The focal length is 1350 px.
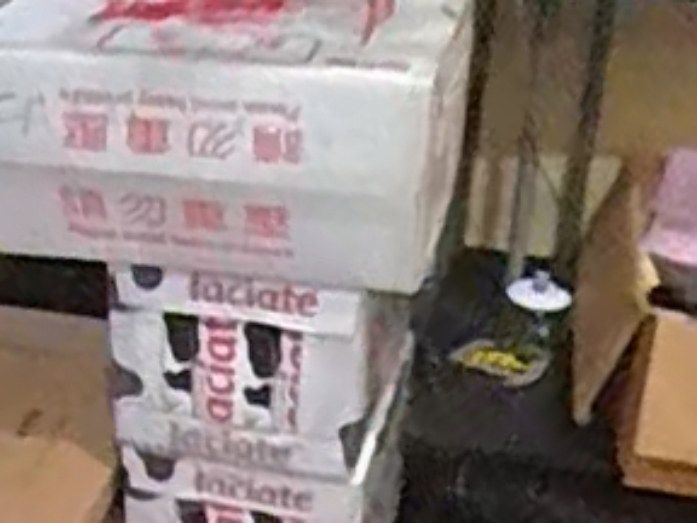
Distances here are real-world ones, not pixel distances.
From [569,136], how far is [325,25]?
0.609 metres

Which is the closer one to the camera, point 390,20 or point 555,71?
point 390,20

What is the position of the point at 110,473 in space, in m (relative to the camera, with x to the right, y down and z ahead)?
(-0.223, 0.199, 1.253)

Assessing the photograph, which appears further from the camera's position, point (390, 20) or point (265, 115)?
point (390, 20)

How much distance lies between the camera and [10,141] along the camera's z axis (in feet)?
3.654

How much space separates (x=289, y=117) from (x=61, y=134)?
195mm

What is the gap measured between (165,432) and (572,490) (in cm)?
61.8

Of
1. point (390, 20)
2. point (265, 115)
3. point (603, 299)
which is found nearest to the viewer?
point (265, 115)

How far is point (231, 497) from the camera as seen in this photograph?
125.2cm

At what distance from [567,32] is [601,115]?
16.2 centimetres

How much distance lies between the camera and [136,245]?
1.142m

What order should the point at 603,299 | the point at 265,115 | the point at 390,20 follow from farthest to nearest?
the point at 603,299
the point at 390,20
the point at 265,115

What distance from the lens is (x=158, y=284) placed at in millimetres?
1166

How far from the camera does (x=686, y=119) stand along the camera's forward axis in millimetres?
1686

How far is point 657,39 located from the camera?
160.3 cm

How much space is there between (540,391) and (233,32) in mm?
657

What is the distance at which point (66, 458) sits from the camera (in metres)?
1.265

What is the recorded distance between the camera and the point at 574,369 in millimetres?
1563

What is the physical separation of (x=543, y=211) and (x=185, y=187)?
76.7 centimetres

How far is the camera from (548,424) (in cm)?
159.8

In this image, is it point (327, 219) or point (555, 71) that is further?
point (555, 71)

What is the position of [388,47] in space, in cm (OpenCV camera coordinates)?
(3.2, -17.2, 110.3)

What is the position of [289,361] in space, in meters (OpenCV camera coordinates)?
(-0.052, 0.087, 1.174)
